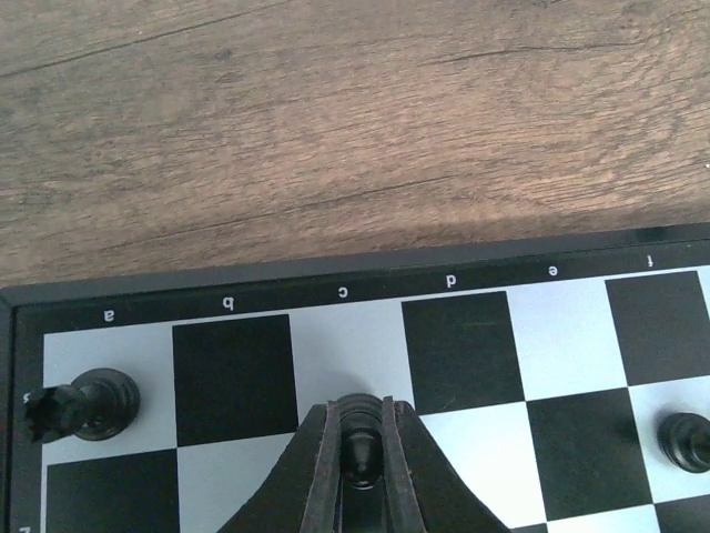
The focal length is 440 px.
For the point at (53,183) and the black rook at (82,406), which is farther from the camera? point at (53,183)
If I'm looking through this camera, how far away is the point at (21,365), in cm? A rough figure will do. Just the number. 11
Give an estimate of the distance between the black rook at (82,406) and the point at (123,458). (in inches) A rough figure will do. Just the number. 1
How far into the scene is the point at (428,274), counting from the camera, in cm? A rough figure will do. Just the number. 13
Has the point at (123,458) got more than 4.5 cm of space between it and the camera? Yes
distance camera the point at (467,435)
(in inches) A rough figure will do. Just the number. 5
